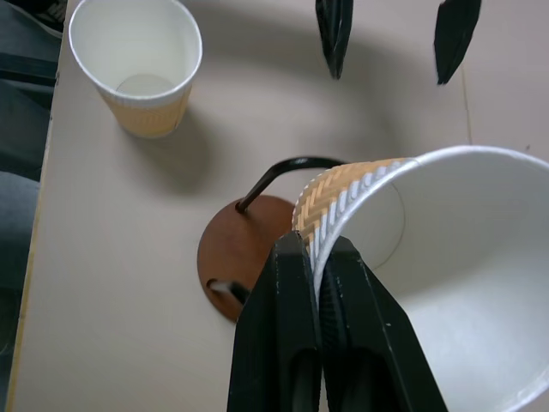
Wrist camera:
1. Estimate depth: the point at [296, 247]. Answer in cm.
7.5 centimetres.
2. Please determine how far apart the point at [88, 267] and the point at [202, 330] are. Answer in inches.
3.7 inches.
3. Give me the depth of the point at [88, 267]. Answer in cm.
24.4 centimetres.
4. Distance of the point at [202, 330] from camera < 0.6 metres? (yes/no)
Yes.
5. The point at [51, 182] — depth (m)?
0.245 metres.
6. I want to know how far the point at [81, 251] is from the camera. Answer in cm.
24.4 centimetres.
